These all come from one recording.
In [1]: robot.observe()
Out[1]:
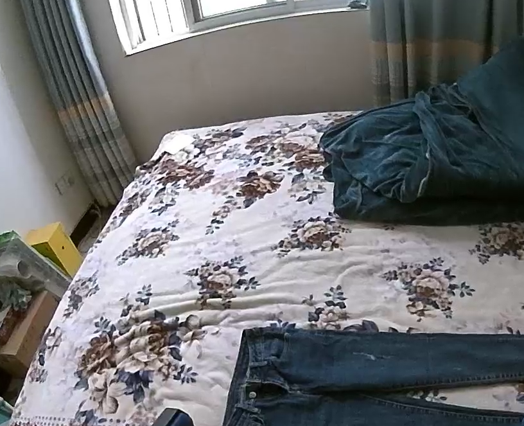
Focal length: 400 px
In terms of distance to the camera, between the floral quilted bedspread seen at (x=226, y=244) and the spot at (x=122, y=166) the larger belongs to the spot at (x=122, y=166).
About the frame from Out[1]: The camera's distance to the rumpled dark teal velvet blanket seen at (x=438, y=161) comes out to 3.7 feet.
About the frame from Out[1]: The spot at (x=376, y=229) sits 4.0 feet from the camera.
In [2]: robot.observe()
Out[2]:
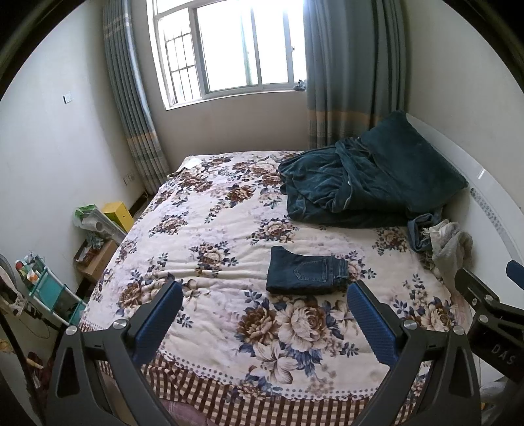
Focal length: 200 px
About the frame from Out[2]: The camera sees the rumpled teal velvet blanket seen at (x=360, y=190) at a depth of 2.9 feet.
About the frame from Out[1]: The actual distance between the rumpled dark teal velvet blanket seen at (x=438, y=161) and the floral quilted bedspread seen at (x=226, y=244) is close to 2.4 feet.
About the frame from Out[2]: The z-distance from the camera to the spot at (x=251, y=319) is 2.2 feet.
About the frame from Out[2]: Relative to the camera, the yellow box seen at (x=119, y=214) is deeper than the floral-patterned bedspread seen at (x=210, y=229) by 1.8 feet.
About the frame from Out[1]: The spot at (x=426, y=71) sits 6.1 feet from the camera.
